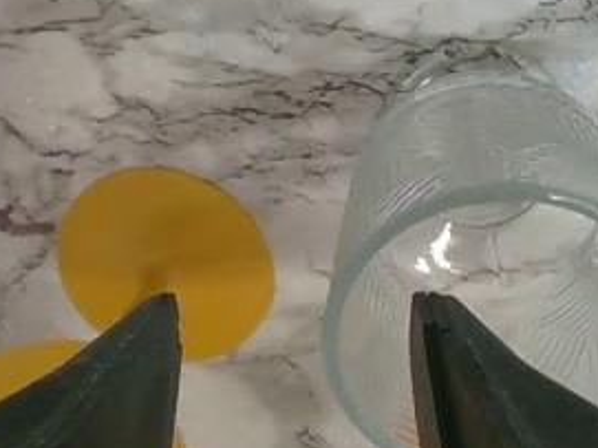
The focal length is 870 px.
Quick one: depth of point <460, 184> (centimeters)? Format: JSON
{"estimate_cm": 15.1}
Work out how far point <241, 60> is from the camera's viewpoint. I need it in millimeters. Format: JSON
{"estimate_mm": 261}
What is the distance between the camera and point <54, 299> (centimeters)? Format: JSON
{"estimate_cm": 31.0}
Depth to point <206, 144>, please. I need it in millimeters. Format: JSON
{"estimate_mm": 275}
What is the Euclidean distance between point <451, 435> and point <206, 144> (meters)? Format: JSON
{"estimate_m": 0.177}
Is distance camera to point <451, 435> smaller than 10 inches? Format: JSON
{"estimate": true}
